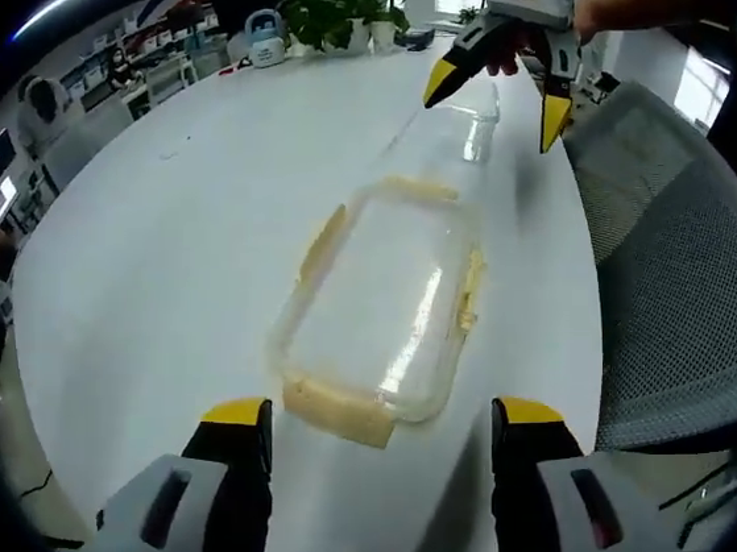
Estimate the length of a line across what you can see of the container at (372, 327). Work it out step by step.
Physical span ≈ 11.9 cm
Edge pixels: (298, 280), (465, 336)
Apparent span = √((465 − 298)² + (336 − 280)²) = 176 px
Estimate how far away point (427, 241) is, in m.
0.212
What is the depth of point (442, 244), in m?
0.210
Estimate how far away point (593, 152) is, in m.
0.304
